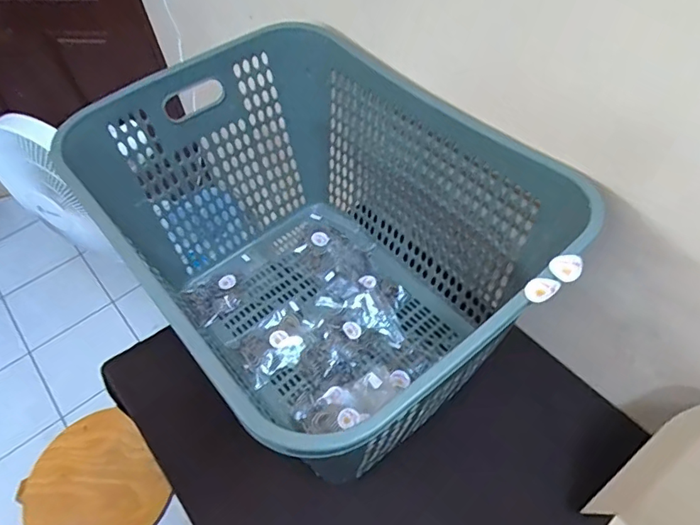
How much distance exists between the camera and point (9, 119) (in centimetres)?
93.3

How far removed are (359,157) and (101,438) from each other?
0.801 metres

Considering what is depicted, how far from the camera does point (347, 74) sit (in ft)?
2.481

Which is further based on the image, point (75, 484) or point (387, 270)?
point (75, 484)

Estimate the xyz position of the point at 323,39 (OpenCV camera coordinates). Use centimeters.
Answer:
(-3.8, -32.8, 74.2)

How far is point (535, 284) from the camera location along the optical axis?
45.1cm

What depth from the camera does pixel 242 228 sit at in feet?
3.074

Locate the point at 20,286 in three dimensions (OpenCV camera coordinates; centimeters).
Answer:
(-133.2, 9.8, 203.6)

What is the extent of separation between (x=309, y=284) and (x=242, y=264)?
0.128m

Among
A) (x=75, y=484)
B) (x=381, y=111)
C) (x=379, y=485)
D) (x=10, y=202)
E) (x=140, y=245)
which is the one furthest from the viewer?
(x=10, y=202)

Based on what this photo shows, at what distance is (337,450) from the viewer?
381mm

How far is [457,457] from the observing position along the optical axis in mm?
704

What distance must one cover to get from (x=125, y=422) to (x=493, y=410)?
2.577ft

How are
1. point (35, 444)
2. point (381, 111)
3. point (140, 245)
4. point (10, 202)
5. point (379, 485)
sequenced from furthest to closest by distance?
1. point (10, 202)
2. point (35, 444)
3. point (140, 245)
4. point (381, 111)
5. point (379, 485)

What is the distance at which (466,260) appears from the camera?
2.510ft

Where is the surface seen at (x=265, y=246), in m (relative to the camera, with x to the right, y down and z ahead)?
(-0.156, -0.030, 0.931)

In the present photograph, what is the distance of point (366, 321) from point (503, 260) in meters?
0.235

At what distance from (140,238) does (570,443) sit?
28.43 inches

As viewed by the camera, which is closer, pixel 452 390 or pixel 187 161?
pixel 452 390

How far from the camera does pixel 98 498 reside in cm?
99.0

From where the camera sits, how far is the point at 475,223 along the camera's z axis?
70.9 cm

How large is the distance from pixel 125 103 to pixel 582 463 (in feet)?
2.595

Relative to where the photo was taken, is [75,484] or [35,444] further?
[35,444]
